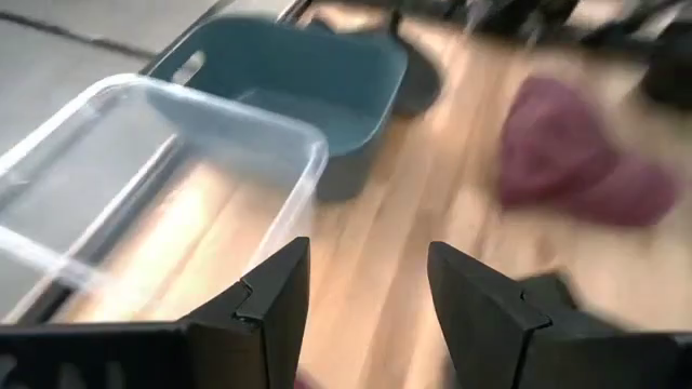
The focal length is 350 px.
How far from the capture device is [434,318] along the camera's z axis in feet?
1.196

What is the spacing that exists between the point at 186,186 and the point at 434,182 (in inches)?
12.57

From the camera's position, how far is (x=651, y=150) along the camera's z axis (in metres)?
0.472

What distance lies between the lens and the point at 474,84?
55.6 centimetres

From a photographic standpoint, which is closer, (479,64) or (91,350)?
(91,350)

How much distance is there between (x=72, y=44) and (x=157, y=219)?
2536 millimetres

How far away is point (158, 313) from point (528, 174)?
43.9cm

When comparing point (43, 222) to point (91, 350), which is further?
point (43, 222)

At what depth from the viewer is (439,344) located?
0.351 meters

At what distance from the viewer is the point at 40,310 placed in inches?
14.59

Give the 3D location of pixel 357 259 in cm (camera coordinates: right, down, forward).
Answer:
(1.0, 7.2, 40.3)

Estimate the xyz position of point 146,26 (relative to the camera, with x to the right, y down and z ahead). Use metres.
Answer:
(-1.345, -1.139, 2.305)

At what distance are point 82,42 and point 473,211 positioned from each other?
2756mm

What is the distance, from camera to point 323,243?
1.360 feet

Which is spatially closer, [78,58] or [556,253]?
[556,253]

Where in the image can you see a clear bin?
[163, 184]

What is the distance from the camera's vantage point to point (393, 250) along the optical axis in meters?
0.408

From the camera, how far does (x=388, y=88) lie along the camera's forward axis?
43.8cm
